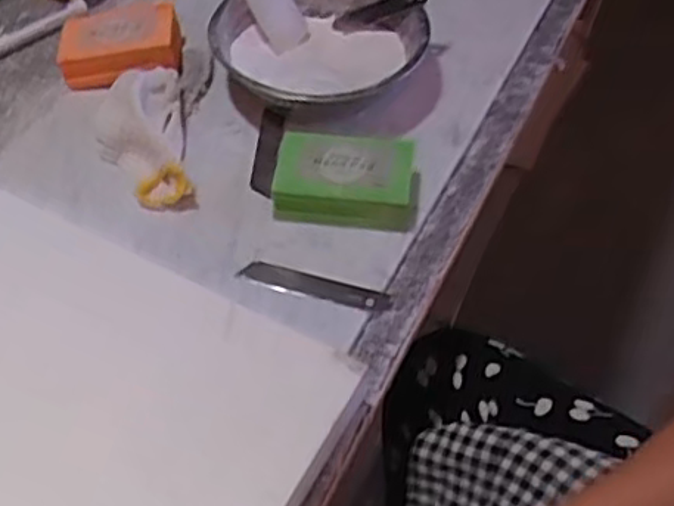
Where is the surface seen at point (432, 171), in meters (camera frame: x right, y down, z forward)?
(0.070, -0.060, 0.631)

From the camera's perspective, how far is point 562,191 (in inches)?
68.80

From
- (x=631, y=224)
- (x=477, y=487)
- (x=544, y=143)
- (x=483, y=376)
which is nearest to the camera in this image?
(x=477, y=487)

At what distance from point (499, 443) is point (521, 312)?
1360 mm

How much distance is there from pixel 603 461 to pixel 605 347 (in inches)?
60.18

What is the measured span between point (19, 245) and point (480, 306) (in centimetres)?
135.9

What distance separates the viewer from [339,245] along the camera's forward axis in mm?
579

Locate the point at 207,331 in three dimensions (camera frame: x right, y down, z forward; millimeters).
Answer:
(-78, 47, 503)

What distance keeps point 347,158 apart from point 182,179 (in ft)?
0.38

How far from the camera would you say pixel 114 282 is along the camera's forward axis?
511 millimetres

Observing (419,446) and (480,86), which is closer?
(419,446)

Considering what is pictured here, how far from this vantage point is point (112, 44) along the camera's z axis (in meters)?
0.66

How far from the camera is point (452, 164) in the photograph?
64.0 centimetres

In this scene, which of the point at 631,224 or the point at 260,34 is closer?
the point at 260,34

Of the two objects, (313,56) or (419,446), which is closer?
(419,446)

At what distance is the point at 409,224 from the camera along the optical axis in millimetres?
590

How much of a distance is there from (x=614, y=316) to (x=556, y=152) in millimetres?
473

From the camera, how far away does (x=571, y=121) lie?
167.7 cm

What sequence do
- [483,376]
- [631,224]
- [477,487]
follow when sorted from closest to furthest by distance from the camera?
[477,487] → [483,376] → [631,224]

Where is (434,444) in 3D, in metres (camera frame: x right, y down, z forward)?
(0.068, 0.135, 0.597)

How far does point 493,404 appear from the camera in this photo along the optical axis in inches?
24.30

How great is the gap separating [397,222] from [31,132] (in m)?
0.30

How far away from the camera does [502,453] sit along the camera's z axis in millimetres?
558
